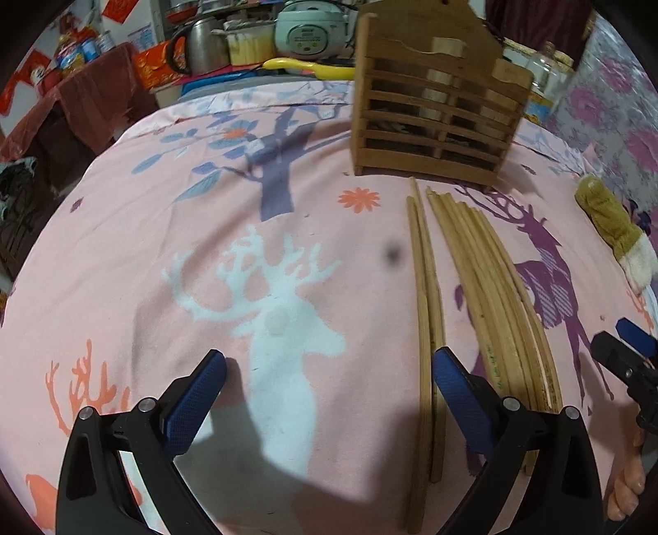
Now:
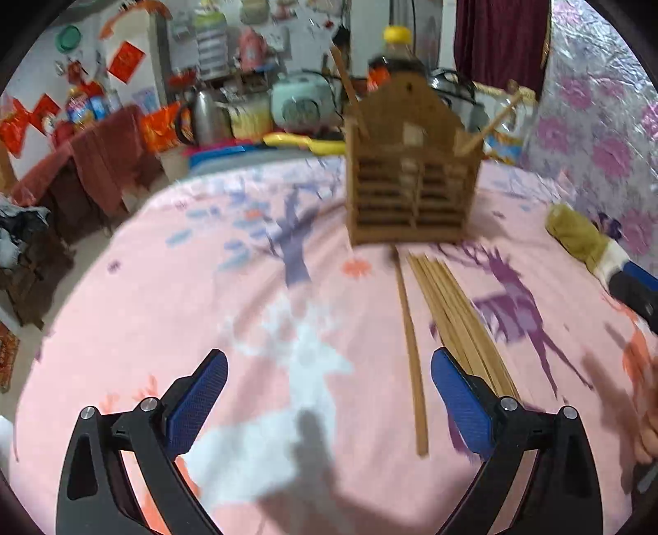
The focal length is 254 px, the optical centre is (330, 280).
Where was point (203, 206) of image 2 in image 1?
[181, 129]
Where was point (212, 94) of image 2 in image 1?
[211, 23]
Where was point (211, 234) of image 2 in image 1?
[181, 156]
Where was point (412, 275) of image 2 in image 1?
[432, 218]
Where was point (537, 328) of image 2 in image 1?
[572, 313]
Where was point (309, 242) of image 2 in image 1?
[299, 163]
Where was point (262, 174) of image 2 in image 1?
[255, 92]
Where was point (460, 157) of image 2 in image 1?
[505, 85]
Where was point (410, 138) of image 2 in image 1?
[443, 47]
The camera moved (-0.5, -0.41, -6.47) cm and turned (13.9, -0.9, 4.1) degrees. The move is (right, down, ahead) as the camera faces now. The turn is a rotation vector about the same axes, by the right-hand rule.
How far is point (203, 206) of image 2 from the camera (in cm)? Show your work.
Match in image 1: (181, 129)
Lens distortion: too large to triangulate
Depth ≈ 37.1 cm
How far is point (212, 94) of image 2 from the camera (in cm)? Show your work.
Match in image 1: (211, 23)
Lens distortion: too large to triangulate
Depth ≈ 64.6 cm
